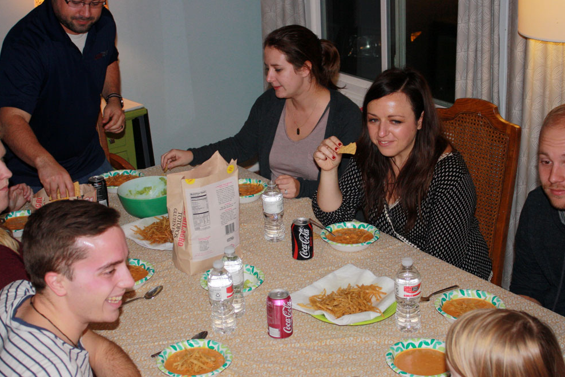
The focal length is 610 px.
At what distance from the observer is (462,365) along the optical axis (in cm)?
117

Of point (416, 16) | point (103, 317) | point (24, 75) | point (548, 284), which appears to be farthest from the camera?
point (416, 16)

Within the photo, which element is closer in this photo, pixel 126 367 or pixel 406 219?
pixel 126 367

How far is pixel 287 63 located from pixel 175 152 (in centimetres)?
67

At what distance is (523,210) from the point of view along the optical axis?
211 centimetres

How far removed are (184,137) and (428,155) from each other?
2911mm

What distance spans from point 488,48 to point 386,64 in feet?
3.74

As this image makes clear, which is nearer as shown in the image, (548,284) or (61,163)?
(548,284)

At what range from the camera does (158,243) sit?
221 cm

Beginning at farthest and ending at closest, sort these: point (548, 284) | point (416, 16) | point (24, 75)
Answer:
point (416, 16) > point (24, 75) > point (548, 284)

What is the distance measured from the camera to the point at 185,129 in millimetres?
4823

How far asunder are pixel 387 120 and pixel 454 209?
0.41 meters

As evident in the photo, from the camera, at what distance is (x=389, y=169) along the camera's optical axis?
7.79ft

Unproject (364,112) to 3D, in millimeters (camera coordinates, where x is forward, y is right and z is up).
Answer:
(2388, 323, 296)

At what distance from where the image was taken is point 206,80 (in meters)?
4.79

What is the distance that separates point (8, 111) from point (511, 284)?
2218 millimetres

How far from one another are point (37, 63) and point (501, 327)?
7.81ft

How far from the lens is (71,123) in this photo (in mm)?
2962

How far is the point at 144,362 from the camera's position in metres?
1.56

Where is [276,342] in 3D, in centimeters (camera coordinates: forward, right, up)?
(160, -2, -41)

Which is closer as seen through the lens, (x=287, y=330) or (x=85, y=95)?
(x=287, y=330)

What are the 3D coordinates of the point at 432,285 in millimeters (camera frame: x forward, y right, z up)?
(1821, 449, -292)

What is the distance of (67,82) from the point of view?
2.89 metres
